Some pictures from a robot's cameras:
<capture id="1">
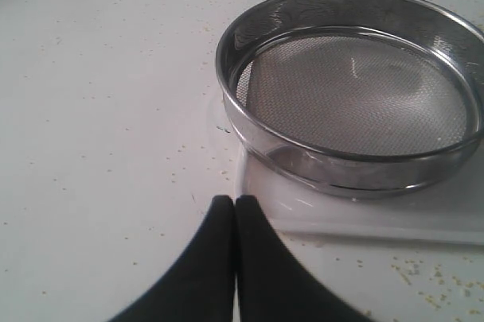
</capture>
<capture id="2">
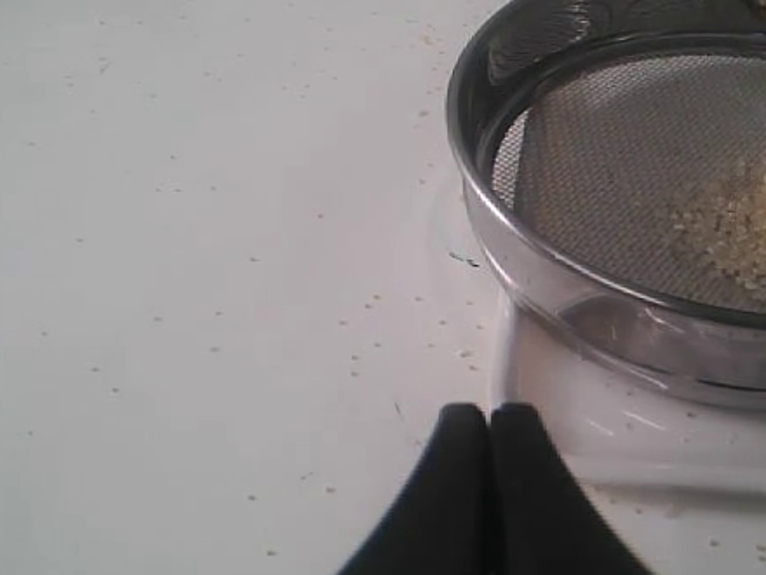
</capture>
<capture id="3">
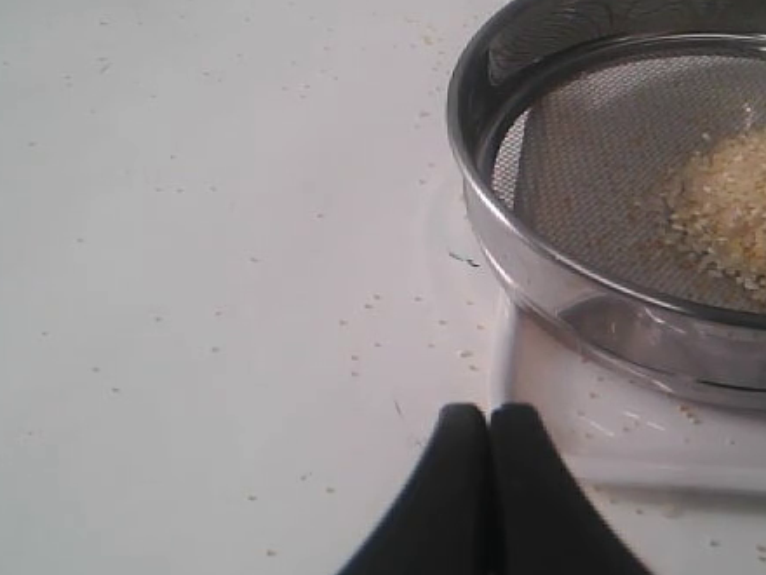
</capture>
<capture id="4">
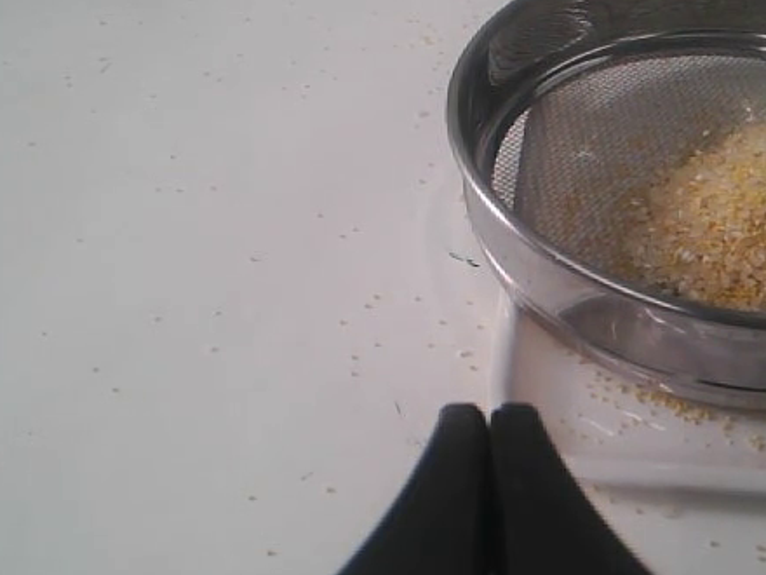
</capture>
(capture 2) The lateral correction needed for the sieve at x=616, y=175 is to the right.
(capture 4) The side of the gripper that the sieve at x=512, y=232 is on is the right.
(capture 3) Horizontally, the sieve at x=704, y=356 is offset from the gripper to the right.
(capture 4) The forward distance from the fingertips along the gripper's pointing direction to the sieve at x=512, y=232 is 0.144 meters.
